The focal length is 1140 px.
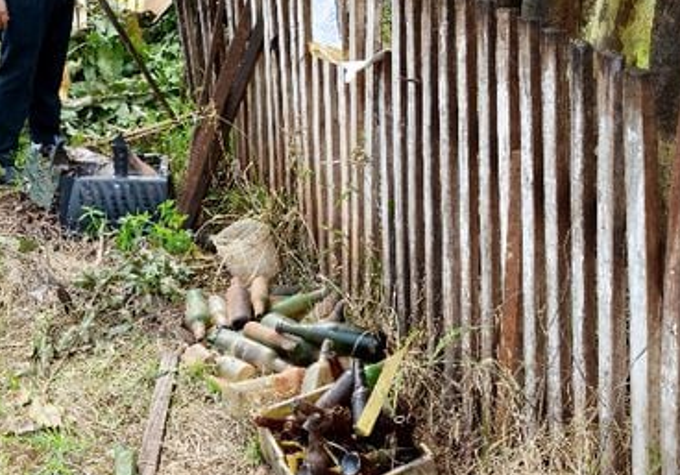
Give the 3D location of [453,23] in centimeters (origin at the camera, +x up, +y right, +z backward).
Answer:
(64, 34, -342)

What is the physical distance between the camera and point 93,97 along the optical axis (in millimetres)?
6926

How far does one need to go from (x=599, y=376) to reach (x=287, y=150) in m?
2.29

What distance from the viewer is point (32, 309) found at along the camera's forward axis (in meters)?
4.62

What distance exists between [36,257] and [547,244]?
2667mm

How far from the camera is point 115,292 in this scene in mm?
4678

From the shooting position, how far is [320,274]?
15.5 feet

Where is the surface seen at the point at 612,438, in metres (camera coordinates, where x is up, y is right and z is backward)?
(-0.51, 0.69, -3.02)

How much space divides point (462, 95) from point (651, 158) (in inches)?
32.4

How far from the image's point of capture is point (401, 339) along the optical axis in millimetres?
4036

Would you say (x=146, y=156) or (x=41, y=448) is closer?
(x=41, y=448)

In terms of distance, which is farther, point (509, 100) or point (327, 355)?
point (327, 355)

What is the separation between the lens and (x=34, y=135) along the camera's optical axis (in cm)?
615

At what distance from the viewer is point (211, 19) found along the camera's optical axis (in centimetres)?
580

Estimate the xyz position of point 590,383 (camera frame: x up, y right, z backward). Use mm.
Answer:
(-375, 645, -3063)

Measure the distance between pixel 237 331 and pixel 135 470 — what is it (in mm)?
835

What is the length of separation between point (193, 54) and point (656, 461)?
13.8ft

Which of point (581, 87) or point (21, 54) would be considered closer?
point (581, 87)

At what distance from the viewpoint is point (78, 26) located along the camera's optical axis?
25.0 feet

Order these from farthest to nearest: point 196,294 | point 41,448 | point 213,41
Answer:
point 213,41 > point 196,294 > point 41,448

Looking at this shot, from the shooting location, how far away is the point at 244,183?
540 cm

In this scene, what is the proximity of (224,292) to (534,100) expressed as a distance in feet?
6.80

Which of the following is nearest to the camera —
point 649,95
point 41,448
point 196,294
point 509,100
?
point 649,95
